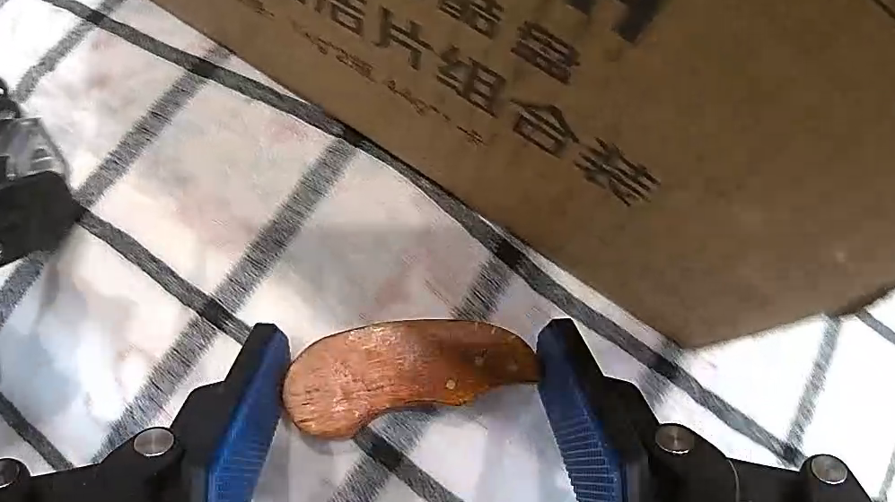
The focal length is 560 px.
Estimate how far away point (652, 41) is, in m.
0.064
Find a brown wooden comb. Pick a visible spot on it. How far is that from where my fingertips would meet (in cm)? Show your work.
Where the fingertips would meet: pixel (415, 344), depth ≈ 12.9 cm
Brown wooden comb: pixel (349, 377), depth ≈ 10.8 cm
Ahead = object depth - fingertip depth = 10.8 - 12.9 = -2.1 cm
Right of the fingertips ≈ -1.4 cm
Down from the fingertips ≈ 0.2 cm
Straight-line distance = √(ahead² + right² + down²) = √((-2.1)² + (-1.4)² + 0.2²) = 2.5 cm
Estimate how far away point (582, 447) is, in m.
0.084
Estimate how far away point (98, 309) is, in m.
0.124
